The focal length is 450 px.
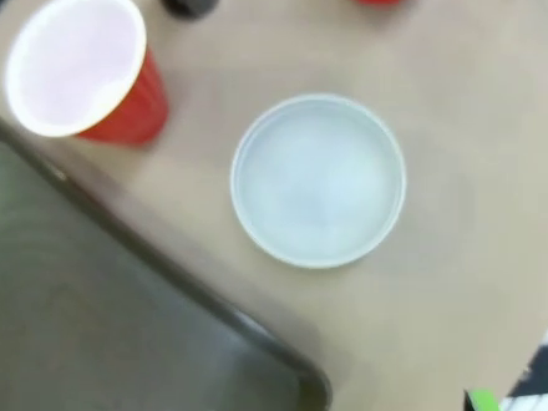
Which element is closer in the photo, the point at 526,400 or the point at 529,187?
the point at 529,187

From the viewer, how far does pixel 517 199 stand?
0.310 metres

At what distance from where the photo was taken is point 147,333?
0.324 metres

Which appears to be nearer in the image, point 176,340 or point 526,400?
point 176,340

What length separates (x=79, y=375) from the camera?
319 mm

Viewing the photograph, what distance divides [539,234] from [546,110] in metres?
0.101

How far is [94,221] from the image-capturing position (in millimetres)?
329

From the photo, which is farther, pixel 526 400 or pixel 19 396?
pixel 526 400

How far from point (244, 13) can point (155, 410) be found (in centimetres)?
31.7

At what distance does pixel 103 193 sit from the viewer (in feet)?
1.077

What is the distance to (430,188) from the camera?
1.042 feet

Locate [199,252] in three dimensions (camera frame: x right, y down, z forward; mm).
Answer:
(-55, 34, 327)

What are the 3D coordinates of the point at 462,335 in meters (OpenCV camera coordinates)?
(0.141, 0.097, 0.308)

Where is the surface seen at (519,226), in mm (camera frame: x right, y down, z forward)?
(186, 13, 308)

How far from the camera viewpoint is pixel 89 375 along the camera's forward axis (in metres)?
0.319

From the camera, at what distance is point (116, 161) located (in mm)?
329

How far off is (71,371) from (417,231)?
0.952 ft

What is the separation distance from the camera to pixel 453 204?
315 millimetres

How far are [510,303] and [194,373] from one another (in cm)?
24.7

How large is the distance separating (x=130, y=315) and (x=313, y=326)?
0.139 m

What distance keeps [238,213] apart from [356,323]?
0.119m
